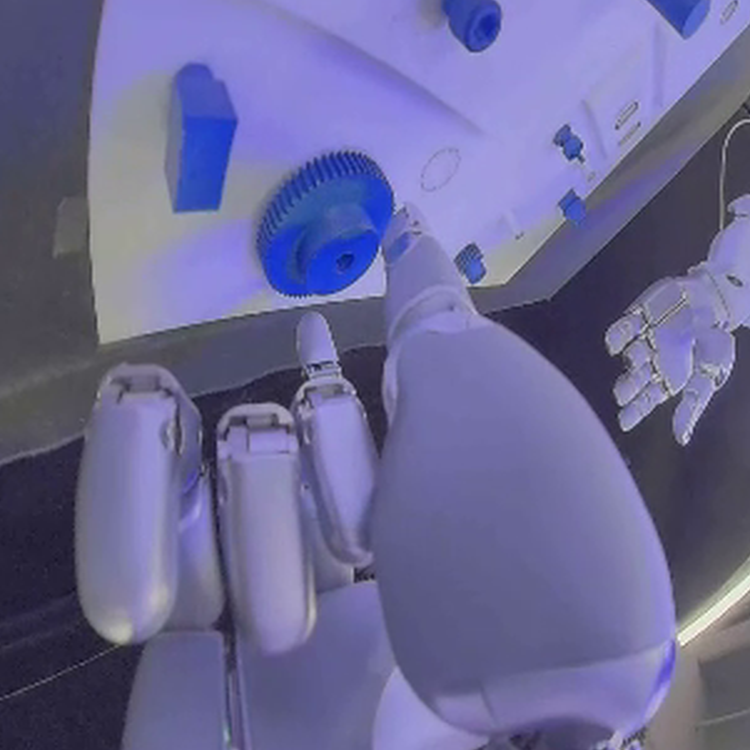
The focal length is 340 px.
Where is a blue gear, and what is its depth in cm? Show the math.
Position in the image: (322, 227)
Edge pixels: (269, 282), (380, 171)
Apparent span = sqrt((380 - 269)**2 + (282 - 171)**2) = 157 px
Physical span ~ 5.7 cm
Depth = focal length * physical span / apparent span = 340 * 5.7 / 157 = 12.3 cm
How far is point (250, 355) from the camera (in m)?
0.197
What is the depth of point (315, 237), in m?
0.119
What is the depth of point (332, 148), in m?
0.112
